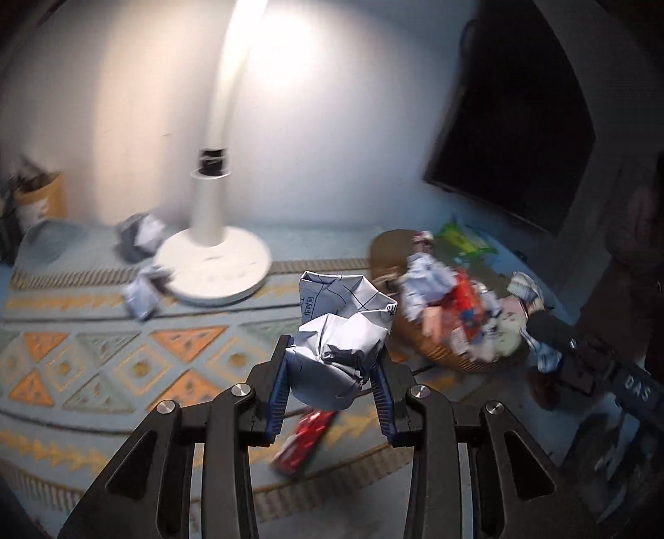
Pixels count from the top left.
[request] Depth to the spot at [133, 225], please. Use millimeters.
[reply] Looks like 249 mm.
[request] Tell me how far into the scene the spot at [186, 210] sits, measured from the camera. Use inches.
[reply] Roughly 14.1 in.
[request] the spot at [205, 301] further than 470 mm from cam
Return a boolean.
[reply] false
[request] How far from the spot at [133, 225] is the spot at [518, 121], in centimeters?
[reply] roughly 68.2 cm
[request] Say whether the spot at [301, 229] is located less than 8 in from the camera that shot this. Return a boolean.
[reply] false
